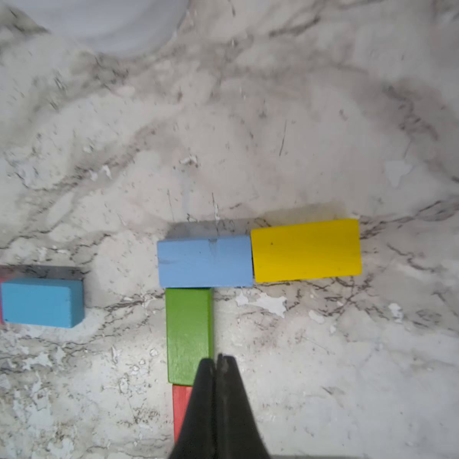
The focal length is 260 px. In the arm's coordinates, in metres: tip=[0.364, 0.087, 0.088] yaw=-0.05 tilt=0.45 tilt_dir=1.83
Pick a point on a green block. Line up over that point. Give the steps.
Green block: at (189, 318)
Where the gripper would land: (229, 303)
Offset right in the picture ≈ -0.024 m
Offset up in the picture ≈ -0.005 m
Picture right, in the arm's axes = (cos(yaw), sin(yaw)) = (cos(-0.05), sin(-0.05)) = (0.999, -0.050)
Picture up, in the arm's axes = (-sin(yaw), cos(yaw)) = (0.050, 0.999)
Move = offset right · picture right + offset up · picture up = -0.024 · (0.999, -0.050) + (-0.005) · (0.050, 0.999) = (-0.024, -0.004) m
New position = tip + move = (0.364, 0.087) + (-0.024, -0.004) = (0.340, 0.083) m
Distance to move = √((-0.024)² + (-0.004)²) = 0.024 m
Lined up before moving (within 0.02 m)? 0.024 ≥ 0.02, so no
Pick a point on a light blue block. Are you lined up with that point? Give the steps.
Light blue block: at (204, 262)
Where the gripper would land: (229, 303)
Offset right in the picture ≈ -0.014 m
Offset up in the picture ≈ 0.028 m
Picture right, in the arm's axes = (cos(yaw), sin(yaw)) = (cos(-0.05), sin(-0.05)) = (0.999, -0.050)
Picture up, in the arm's axes = (-sin(yaw), cos(yaw)) = (0.050, 0.999)
Move = offset right · picture right + offset up · picture up = -0.014 · (0.999, -0.050) + 0.028 · (0.050, 0.999) = (-0.013, 0.029) m
New position = tip + move = (0.364, 0.087) + (-0.013, 0.029) = (0.351, 0.116) m
Distance to move = √((-0.013)² + 0.029²) = 0.032 m
Lined up (within 0.02 m)? 0.032 ≥ 0.02, so no
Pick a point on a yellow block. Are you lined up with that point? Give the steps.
Yellow block: at (309, 251)
Where the gripper would land: (229, 303)
Offset right in the picture ≈ 0.048 m
Offset up in the picture ≈ 0.037 m
Picture right, in the arm's axes = (cos(yaw), sin(yaw)) = (cos(-0.05), sin(-0.05)) = (0.999, -0.050)
Picture up, in the arm's axes = (-sin(yaw), cos(yaw)) = (0.050, 0.999)
Move = offset right · picture right + offset up · picture up = 0.048 · (0.999, -0.050) + 0.037 · (0.050, 0.999) = (0.050, 0.035) m
New position = tip + move = (0.364, 0.087) + (0.050, 0.035) = (0.414, 0.122) m
Distance to move = √(0.050² + 0.035²) = 0.061 m
Lined up (within 0.02 m)? 0.061 ≥ 0.02, so no
